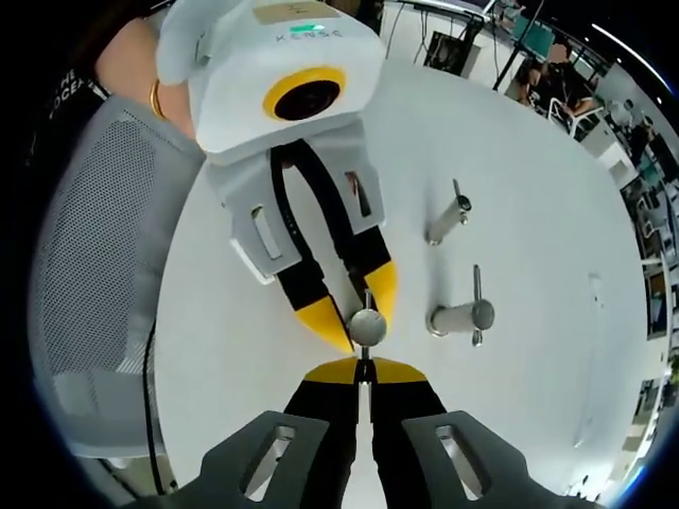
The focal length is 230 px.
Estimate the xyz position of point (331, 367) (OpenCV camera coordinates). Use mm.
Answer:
(-10, 49, 92)

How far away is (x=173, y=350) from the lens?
14.8 centimetres

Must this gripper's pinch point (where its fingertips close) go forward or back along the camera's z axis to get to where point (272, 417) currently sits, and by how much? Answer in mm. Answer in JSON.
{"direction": "back", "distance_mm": 72}

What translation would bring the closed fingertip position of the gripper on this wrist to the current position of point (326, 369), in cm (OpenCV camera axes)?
(-1.6, -1.3, -3.6)

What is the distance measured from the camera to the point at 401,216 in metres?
0.20

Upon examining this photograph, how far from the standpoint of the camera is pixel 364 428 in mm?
143

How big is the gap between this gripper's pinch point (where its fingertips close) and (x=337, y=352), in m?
0.04

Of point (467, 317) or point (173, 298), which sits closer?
point (467, 317)

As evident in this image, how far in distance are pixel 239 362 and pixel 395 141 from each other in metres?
0.28

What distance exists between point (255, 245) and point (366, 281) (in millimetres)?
62

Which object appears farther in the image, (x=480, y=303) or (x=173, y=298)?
(x=173, y=298)

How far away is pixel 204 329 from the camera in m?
0.16

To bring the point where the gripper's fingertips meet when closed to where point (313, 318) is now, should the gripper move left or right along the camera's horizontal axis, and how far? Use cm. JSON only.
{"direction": "left", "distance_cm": 2.4}

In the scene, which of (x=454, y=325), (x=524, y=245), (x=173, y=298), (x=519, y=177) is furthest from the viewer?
(x=519, y=177)

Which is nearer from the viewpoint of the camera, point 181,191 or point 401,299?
point 401,299

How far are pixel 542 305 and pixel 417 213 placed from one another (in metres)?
0.18

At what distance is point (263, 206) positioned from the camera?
3.85 inches

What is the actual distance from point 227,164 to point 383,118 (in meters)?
0.24

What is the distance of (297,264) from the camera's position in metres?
0.11

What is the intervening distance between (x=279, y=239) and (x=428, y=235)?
0.14 metres

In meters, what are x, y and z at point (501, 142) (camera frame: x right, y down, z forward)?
(0.233, -0.182, 0.261)

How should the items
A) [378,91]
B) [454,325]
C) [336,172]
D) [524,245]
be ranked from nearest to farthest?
[336,172], [454,325], [524,245], [378,91]

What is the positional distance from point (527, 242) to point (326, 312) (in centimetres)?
24.4

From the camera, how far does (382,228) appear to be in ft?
0.65

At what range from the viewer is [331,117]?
83 mm

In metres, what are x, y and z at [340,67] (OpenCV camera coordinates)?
(-0.004, -0.057, 0.049)

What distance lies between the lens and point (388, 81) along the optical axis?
0.29 metres
